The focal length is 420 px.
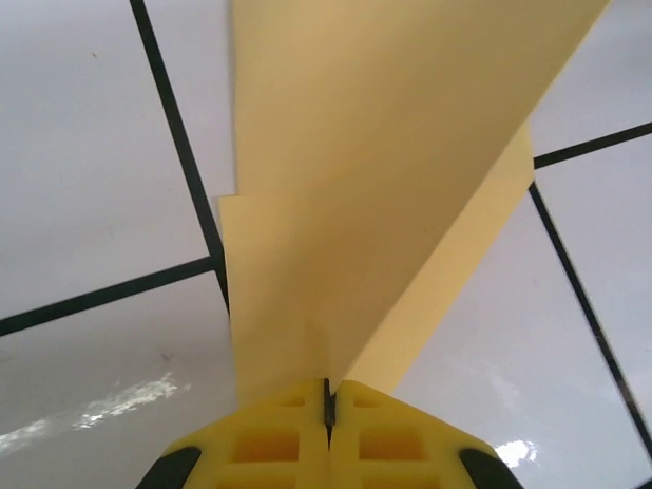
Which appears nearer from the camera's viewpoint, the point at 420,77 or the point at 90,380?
the point at 90,380

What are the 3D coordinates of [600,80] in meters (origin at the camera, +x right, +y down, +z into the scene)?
(0.100, -0.060, 0.151)

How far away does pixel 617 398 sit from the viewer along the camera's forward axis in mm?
123

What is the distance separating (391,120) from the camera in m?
0.129

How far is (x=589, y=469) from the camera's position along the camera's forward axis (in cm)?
11.6

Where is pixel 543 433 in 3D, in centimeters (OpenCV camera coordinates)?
(6.1, 5.3, 11.6)

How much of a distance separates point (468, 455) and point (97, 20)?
5.54 inches

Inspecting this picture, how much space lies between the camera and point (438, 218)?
0.124 meters

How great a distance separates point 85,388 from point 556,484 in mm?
125

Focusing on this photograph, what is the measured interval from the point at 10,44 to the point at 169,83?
4.2 centimetres

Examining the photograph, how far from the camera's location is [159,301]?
104 mm

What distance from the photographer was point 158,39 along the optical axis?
12.1 centimetres

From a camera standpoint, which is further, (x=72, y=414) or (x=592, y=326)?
(x=592, y=326)

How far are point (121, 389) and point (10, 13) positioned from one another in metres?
0.106

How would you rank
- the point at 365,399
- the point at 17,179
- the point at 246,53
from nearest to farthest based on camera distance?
1. the point at 365,399
2. the point at 17,179
3. the point at 246,53

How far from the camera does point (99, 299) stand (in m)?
0.101

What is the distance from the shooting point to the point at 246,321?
106mm
